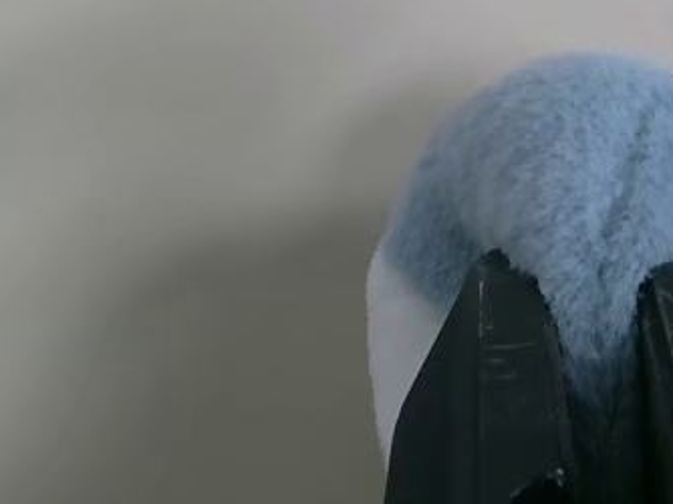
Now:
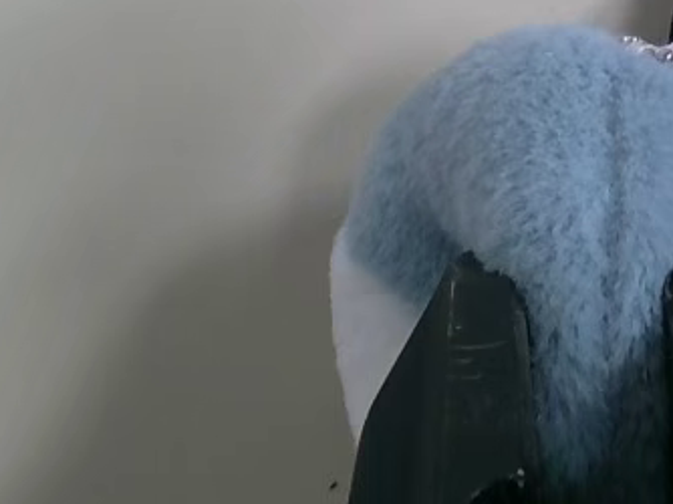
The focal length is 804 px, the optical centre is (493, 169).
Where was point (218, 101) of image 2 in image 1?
[349, 131]
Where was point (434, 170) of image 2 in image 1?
moved
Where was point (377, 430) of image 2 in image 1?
on the gripper
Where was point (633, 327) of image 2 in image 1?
moved
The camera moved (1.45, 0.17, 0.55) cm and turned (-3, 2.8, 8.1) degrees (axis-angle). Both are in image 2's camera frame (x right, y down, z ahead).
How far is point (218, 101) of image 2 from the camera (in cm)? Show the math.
Same point in image 1: (349, 131)
Lens distortion: small
With the camera's turn undone = (349, 131) rotated by (3, -2.8, -8.1) degrees = (301, 112)
Disparity in x = 301 − 218 = 83 px
Pixels from centre = 301 − 493 = -192 px
Depth = (focal length × move right − pixels from centre × move ahead) ÷ disparity = (804 × 1.45 − (-192) × 0.55) ÷ 83 = (1165.8 − (-105.6)) ÷ 83 = 1271.4 ÷ 83 = 15.3 cm
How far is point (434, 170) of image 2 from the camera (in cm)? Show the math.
Same point in image 1: it moved, so can't triangulate
Depth by eye ≈ 9.3 cm
